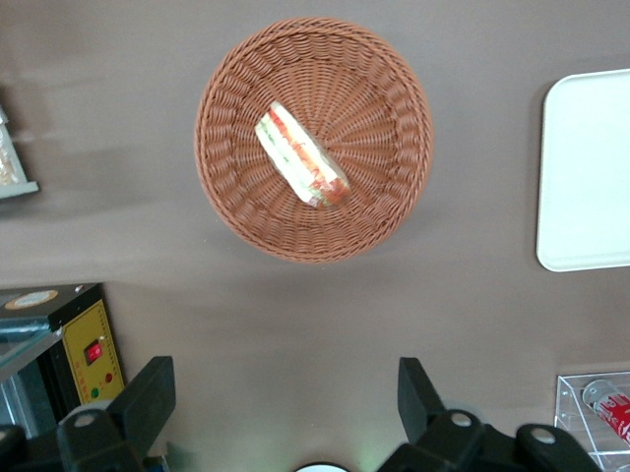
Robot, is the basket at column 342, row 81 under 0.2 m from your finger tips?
no
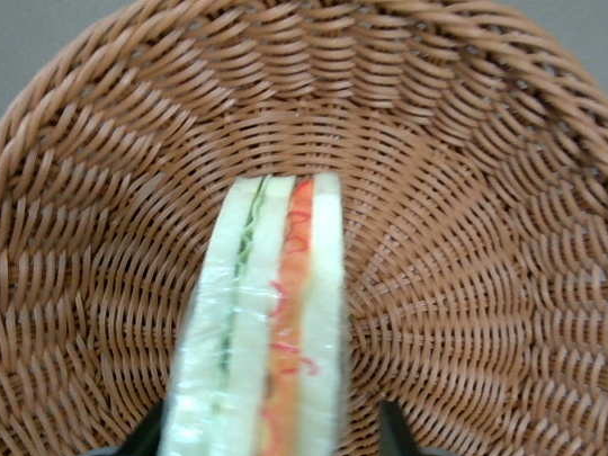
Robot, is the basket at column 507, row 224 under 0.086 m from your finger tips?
no
